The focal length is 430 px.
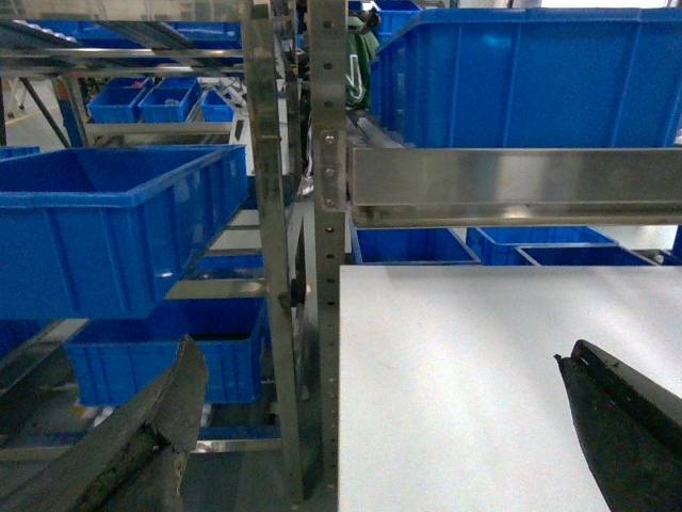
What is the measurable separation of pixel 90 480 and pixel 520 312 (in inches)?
21.56

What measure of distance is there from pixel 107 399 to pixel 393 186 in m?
0.851

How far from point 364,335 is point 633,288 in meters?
0.388

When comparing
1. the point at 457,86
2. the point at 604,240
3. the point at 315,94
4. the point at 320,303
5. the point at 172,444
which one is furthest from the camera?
the point at 604,240

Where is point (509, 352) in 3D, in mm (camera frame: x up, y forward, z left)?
(-96, 484, -177)

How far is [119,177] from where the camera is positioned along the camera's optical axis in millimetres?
926

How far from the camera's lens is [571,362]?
0.099 meters

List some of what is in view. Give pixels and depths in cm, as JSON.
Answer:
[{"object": "steel upright post", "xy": [325, 160], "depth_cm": 63.8}]

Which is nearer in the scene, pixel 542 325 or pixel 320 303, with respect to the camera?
pixel 542 325

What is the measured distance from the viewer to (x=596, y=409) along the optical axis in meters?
0.087

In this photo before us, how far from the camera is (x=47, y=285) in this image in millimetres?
537

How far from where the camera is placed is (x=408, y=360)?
470mm

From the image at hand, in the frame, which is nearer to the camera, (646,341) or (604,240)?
(646,341)

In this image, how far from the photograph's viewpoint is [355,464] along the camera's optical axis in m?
0.358

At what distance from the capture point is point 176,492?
89mm

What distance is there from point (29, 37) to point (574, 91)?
887 millimetres

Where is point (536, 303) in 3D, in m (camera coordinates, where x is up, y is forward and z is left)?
(-0.048, 0.565, -0.242)

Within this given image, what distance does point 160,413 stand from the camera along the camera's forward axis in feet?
0.267
